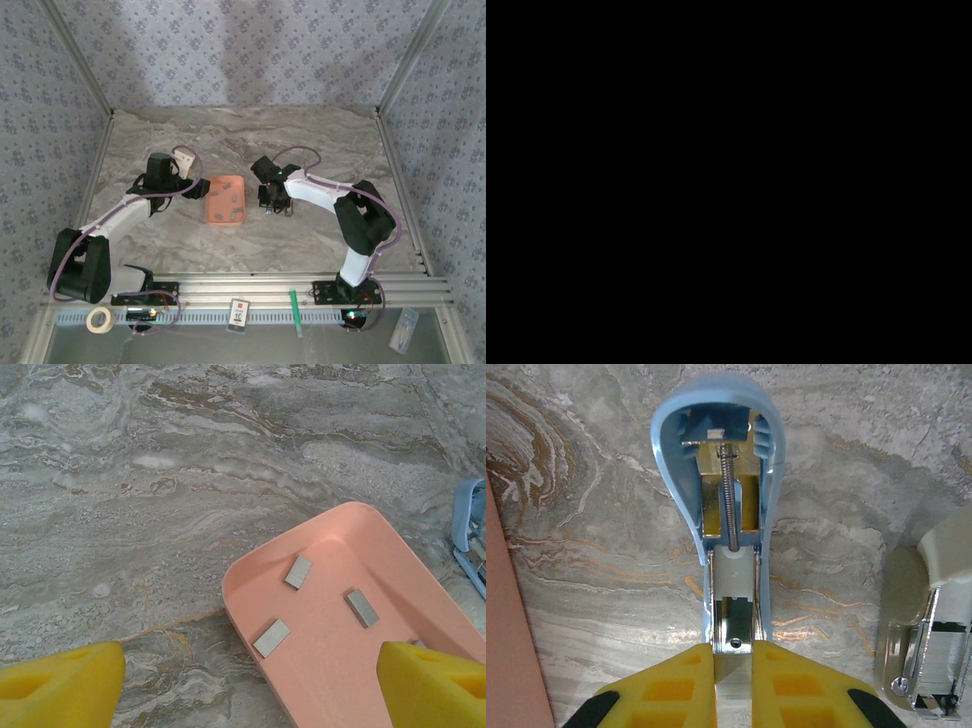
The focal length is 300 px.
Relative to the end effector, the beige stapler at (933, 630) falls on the right.
